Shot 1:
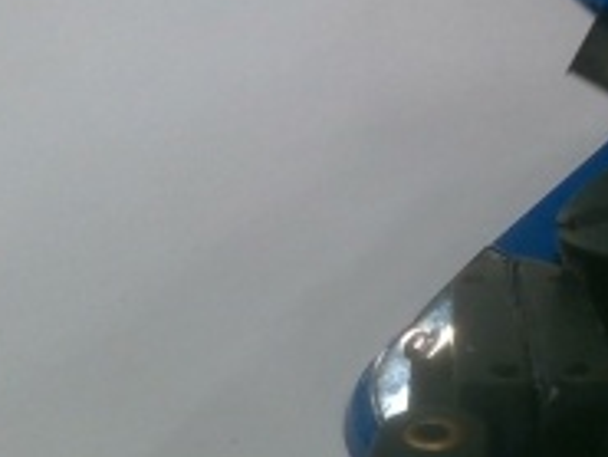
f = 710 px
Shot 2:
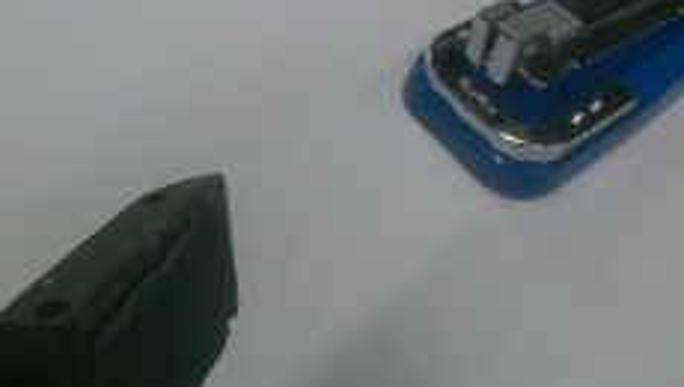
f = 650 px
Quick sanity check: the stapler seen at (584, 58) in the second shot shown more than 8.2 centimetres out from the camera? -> yes
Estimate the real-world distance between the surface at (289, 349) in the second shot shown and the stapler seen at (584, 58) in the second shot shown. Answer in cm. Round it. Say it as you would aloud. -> eleven centimetres
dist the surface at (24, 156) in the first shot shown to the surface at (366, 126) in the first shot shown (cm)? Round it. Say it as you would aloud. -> eight centimetres
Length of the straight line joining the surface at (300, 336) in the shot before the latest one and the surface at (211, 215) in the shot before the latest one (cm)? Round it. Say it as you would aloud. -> four centimetres
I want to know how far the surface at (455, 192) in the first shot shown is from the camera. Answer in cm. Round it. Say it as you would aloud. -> seventeen centimetres
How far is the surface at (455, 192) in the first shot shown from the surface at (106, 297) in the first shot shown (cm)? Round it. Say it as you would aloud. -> eight centimetres
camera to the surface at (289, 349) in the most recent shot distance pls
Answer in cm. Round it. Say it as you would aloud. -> fifteen centimetres
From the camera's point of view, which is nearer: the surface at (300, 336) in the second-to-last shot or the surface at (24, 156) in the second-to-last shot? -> the surface at (300, 336) in the second-to-last shot
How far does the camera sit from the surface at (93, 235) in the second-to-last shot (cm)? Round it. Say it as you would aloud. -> seventeen centimetres
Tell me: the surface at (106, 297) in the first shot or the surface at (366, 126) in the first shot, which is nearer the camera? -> the surface at (106, 297) in the first shot
